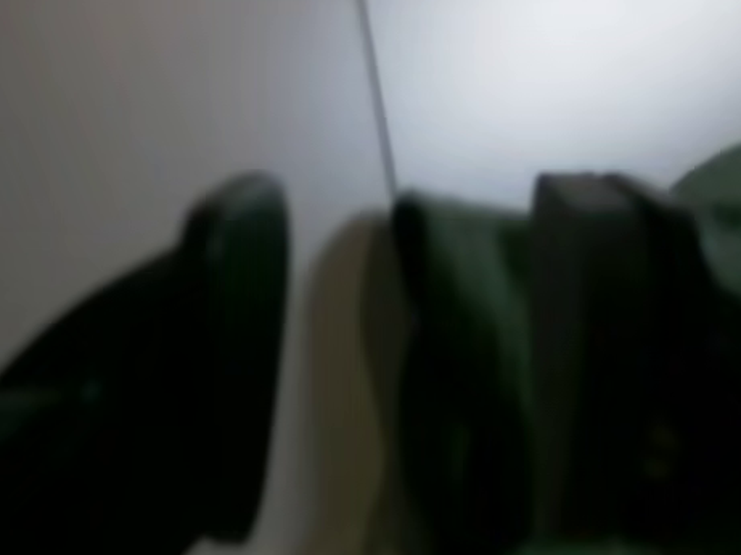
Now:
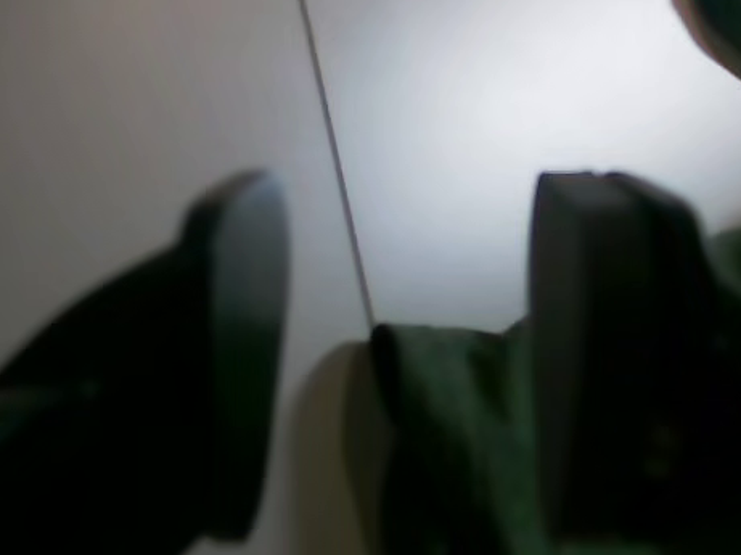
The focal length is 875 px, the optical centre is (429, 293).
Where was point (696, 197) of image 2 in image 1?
[731, 101]
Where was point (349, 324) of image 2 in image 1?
[371, 194]
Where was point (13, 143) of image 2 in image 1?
out of view
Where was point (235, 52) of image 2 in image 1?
out of view
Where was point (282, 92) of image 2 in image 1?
out of view
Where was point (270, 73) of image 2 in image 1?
out of view
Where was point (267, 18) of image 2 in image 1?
out of view
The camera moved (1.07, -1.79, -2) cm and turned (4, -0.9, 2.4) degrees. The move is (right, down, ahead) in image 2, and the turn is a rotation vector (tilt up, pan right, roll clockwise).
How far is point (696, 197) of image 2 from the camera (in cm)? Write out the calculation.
Same point in image 1: (731, 101)
Lens distortion: small
With the camera's turn undone = (731, 101) rotated by (-4, 0.9, -2.4) degrees = (735, 151)
Shift in y = 151 - 197 = -46 px
Pixels from centre = 151 - 293 = -142 px
Depth = (focal length · move down - pixels from centre · move ahead) / shift = (875 · (-1.79) - (-142) · (-2)) / (-46) = (-1566.25 - 284) / (-46) = -1850.25 / (-46) = 40.2 cm
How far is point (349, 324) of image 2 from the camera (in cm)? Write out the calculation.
Same point in image 1: (371, 194)
Lens distortion: small
With the camera's turn undone = (371, 194) rotated by (-4, 0.9, -2.4) degrees = (382, 258)
Shift in y = 258 - 324 = -66 px
Pixels from centre = 258 - 293 = -35 px
Depth = (focal length · move down - pixels from centre · move ahead) / shift = (875 · (-1.79) - (-35) · (-2)) / (-66) = (-1566.25 - 70) / (-66) = -1636.25 / (-66) = 24.8 cm
